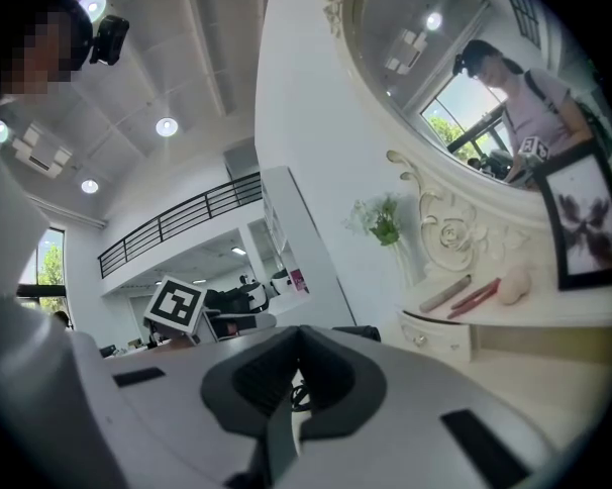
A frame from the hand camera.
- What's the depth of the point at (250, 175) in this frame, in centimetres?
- Somewhere near 361 centimetres.
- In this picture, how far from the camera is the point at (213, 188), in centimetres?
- The camera is 345 centimetres from the point at (213, 188).
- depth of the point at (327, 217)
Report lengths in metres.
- 0.94 metres.
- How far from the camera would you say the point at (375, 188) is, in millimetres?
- The depth is 444 millimetres.
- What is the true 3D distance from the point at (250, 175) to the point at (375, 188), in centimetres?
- Approximately 391 centimetres.
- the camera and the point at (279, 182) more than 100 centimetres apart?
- Yes.
